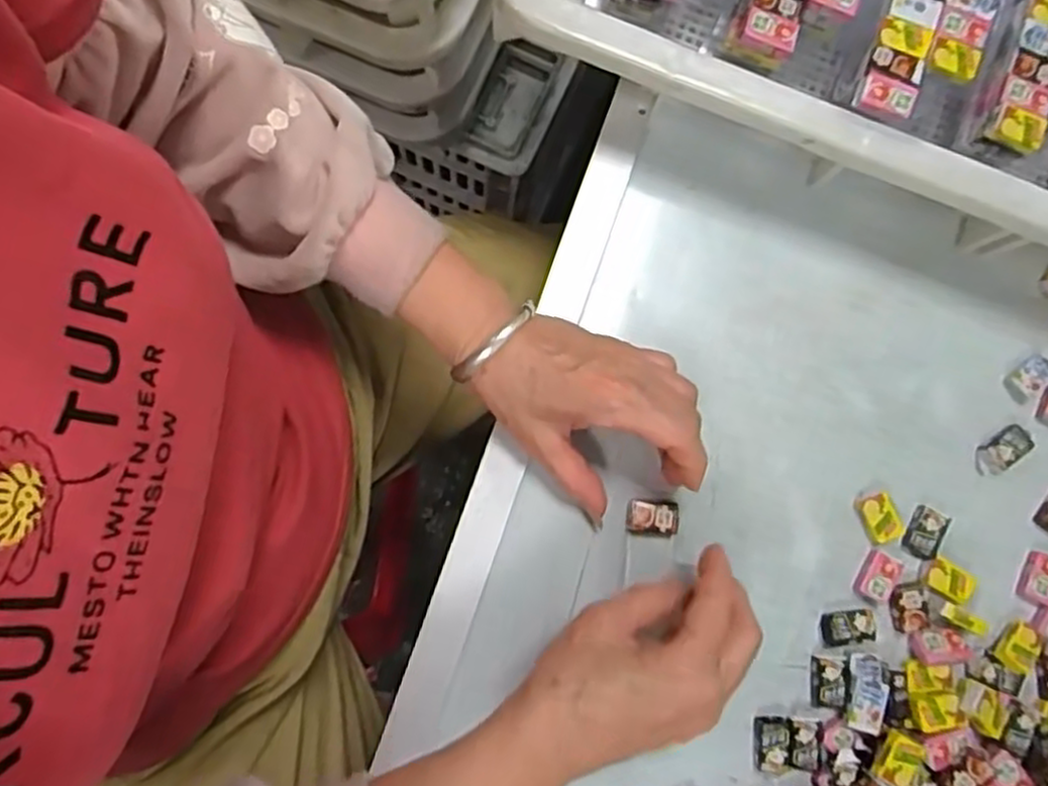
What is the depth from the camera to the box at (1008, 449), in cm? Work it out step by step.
Opposite edges: (976, 469), (1028, 432)
Physical span parallel to the image plane: about 3.6 cm
Apparent span = sqrt((1028 - 976)^2 + (469 - 432)^2) = 64 px
Focal length: about 750 px
Distance from the camera = focal length * physical span / apparent span = 750 * 3.6 / 64 = 42.2 cm
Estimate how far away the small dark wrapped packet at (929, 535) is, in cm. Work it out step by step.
Opposite edges: (936, 510), (914, 557)
Physical span parallel to the image plane: about 2.8 cm
Apparent span = sqrt((936 - 914)^2 + (557 - 510)^2) = 52 px
Distance from the camera = focal length * physical span / apparent span = 750 * 2.8 / 52 = 40.4 cm
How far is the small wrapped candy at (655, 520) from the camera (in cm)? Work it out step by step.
Opposite edges: (626, 518), (679, 518)
Physical span parallel to the image plane: about 2.9 cm
Apparent span = 679 - 626 = 53 px
Distance from the camera = focal length * physical span / apparent span = 750 * 2.9 / 53 = 41.0 cm
